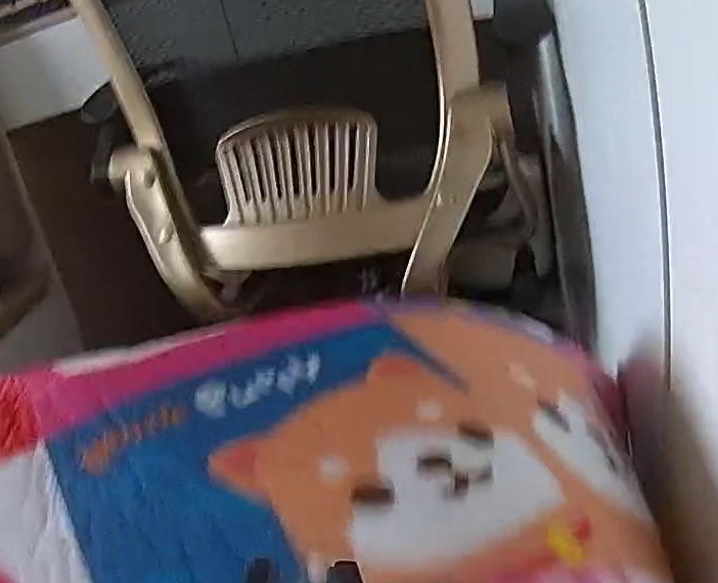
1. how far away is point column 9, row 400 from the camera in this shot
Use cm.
37.5
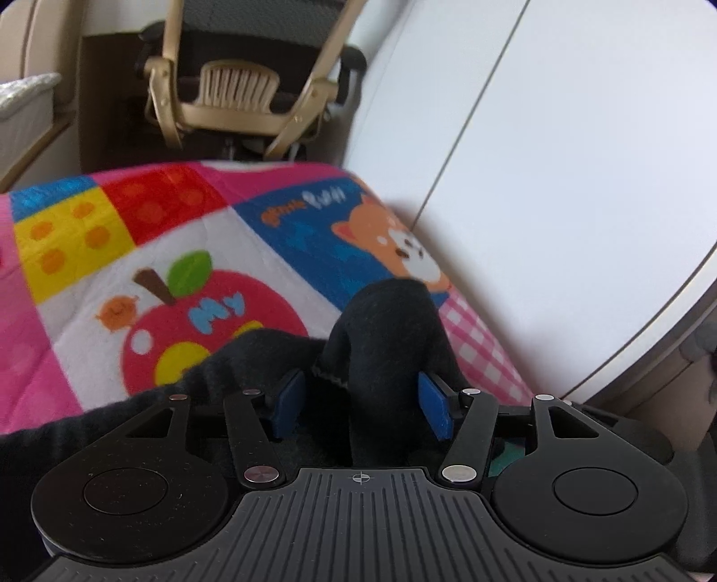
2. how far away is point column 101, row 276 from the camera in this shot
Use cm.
18.9
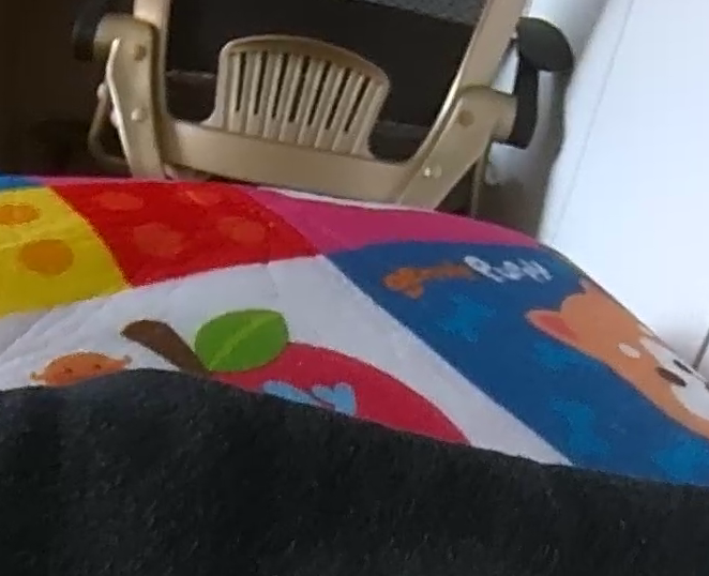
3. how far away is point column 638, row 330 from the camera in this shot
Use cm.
40.2
